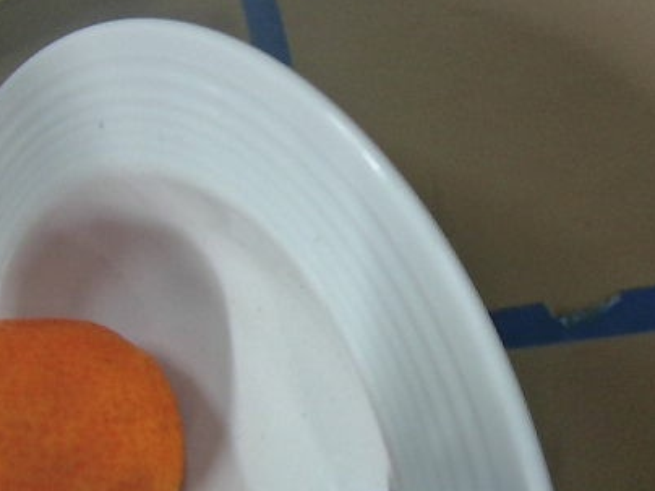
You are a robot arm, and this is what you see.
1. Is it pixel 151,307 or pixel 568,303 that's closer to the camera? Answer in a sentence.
Pixel 568,303 is closer to the camera.
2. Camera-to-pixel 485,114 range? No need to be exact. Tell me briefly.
Estimated at 7 inches.
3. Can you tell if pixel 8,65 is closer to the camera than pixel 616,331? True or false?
False.
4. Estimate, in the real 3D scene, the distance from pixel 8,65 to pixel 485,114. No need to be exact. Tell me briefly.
6 inches or so.
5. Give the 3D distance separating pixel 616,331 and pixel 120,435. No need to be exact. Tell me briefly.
Roughly 5 inches in a straight line.
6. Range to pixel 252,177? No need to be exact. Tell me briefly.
About 6 inches.
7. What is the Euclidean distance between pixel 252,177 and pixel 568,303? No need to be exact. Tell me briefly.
Looks like 3 inches.
